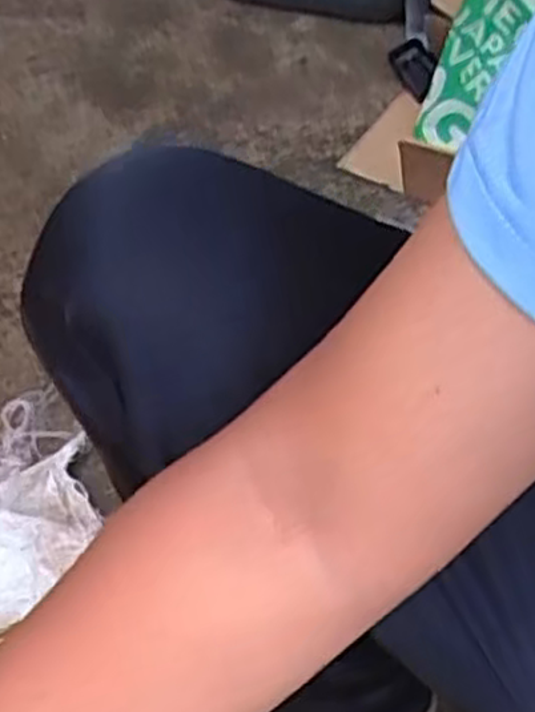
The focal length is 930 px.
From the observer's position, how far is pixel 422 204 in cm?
106.5

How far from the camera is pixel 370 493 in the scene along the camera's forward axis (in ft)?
1.04

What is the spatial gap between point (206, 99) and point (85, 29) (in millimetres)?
350

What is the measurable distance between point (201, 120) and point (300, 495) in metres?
0.87

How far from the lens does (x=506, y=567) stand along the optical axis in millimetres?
424

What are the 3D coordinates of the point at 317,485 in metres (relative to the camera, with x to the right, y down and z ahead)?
(0.018, 0.046, 0.326)

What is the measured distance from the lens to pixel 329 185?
1111mm

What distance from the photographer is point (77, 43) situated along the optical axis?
1.37 m

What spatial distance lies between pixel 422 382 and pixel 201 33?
1102 millimetres

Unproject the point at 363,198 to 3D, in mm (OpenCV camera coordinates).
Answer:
(113, -182, 1100)

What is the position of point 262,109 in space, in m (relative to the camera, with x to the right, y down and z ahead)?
(-0.005, -0.296, 1.148)

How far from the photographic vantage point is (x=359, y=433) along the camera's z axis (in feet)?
1.03

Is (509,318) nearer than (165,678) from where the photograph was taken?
Yes

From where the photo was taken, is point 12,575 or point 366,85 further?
point 366,85

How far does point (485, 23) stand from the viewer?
105.1 cm

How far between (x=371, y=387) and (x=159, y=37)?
1.12m

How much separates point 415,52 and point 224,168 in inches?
33.25

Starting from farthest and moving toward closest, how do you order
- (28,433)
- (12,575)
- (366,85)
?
(366,85), (28,433), (12,575)

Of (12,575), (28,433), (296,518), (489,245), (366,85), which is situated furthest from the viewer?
(366,85)

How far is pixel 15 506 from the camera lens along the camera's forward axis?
0.86 metres

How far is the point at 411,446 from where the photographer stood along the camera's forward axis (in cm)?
30.5

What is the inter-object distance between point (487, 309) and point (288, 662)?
163mm

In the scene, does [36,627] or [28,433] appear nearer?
[36,627]
